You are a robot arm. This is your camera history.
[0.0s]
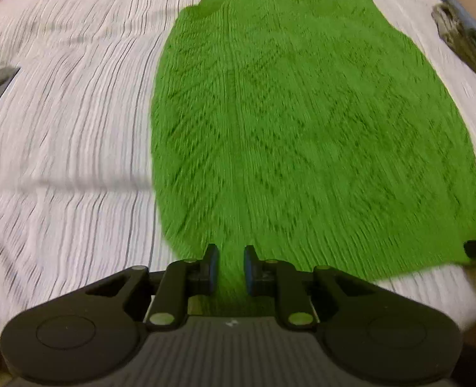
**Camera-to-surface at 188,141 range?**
195 mm

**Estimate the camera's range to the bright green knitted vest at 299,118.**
203 mm

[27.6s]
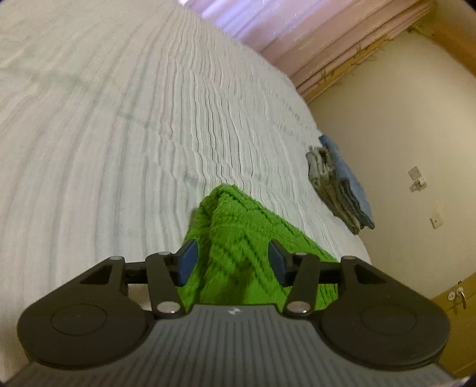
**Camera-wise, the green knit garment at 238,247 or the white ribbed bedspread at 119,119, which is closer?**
the green knit garment

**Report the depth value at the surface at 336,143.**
1873 mm

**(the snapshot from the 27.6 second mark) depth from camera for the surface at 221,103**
458 mm

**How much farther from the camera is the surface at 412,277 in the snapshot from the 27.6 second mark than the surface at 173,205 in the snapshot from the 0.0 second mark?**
873 mm

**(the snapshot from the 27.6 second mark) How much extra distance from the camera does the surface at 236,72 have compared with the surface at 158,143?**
389 mm

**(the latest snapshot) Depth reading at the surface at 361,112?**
1714 mm

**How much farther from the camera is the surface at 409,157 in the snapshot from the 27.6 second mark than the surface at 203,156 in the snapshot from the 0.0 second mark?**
1099 mm

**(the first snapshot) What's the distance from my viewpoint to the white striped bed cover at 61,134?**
201 mm

